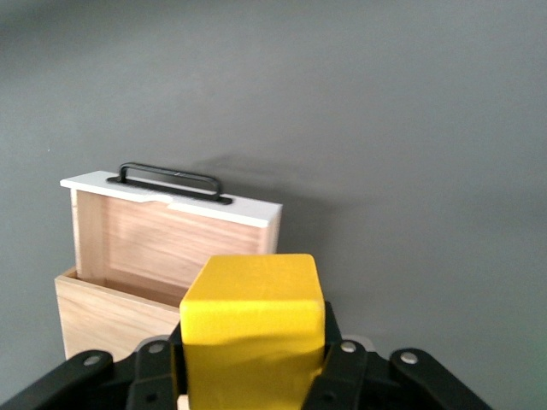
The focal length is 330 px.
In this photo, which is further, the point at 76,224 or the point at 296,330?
the point at 76,224

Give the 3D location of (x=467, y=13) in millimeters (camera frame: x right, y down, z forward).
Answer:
(263, -265, 448)

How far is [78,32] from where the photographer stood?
58.2cm

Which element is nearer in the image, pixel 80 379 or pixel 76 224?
pixel 80 379

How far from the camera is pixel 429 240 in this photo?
1.856ft

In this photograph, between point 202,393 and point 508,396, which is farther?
point 508,396

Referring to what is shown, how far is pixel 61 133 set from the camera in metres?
0.659

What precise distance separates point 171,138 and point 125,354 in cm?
38.9

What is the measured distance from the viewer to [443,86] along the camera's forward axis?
0.484 metres

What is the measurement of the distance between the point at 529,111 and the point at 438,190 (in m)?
0.163

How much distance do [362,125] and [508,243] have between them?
30.8 centimetres

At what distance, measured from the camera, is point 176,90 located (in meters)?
0.577

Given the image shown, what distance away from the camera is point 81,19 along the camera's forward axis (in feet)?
1.876

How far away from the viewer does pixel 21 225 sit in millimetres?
768

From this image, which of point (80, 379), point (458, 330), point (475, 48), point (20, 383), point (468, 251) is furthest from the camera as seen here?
point (20, 383)

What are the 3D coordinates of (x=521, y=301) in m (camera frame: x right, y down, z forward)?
(0.425, 0.166, 0.566)

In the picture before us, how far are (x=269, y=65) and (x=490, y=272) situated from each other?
1.666ft

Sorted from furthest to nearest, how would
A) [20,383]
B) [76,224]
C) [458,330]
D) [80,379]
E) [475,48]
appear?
[20,383] → [458,330] → [76,224] → [475,48] → [80,379]

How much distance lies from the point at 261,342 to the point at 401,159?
1.591ft

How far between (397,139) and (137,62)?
46.2cm

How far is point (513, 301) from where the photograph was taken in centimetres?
57.0

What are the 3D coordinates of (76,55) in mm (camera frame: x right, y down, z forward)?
(-363, -275, 595)

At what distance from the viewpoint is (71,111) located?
0.637m
